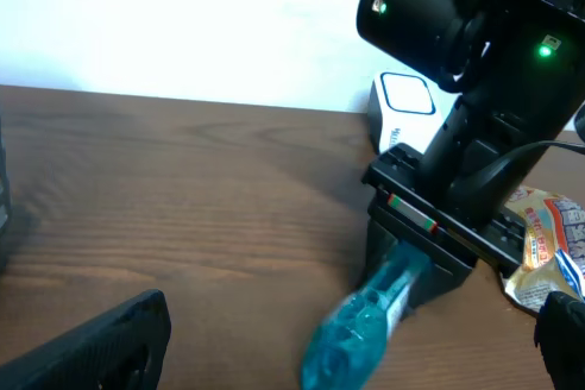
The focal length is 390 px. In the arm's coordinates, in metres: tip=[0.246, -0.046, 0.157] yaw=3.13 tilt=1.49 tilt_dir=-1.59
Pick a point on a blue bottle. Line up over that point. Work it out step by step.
Blue bottle: pixel (352, 335)
Spot straight below the gripper: below the picture
Offset right in the picture: about 0.023 m
Offset up in the picture: about 0.076 m
Picture right, in the arm's axes = (cos(yaw), sin(yaw)) = (cos(3.13), sin(3.13)) = (-1.000, 0.012)
Picture up, in the arm's axes = (-sin(yaw), cos(yaw)) = (-0.012, -1.000)
Move = offset right * picture right + offset up * picture up = 0.023 * (-1.000, 0.012) + 0.076 * (-0.012, -1.000) = (-0.024, -0.076) m
New position = tip + move = (0.246, -0.046) + (-0.024, -0.076) = (0.222, -0.122) m
Length of the move = sqrt((-0.024)^2 + (-0.076)^2) = 0.080 m
Lined up before the move (within 0.02 m)? 0.080 >= 0.02, so no
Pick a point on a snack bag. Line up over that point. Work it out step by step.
Snack bag: pixel (577, 263)
Spot straight below the gripper: below the picture
Offset right in the picture: about 0.224 m
Offset up in the picture: about 0.186 m
Picture right, in the arm's axes = (cos(yaw), sin(yaw)) = (cos(3.13), sin(3.13)) = (-1.000, 0.012)
Picture up, in the arm's axes = (-sin(yaw), cos(yaw)) = (-0.012, -1.000)
Move = offset right * picture right + offset up * picture up = 0.224 * (-1.000, 0.012) + 0.186 * (-0.012, -1.000) = (-0.226, -0.183) m
New position = tip + move = (0.246, -0.046) + (-0.226, -0.183) = (0.020, -0.229) m
Length of the move = sqrt((-0.226)^2 + (-0.183)^2) = 0.291 m
Lined up before the move (within 0.02 m)? 0.291 >= 0.02, so no
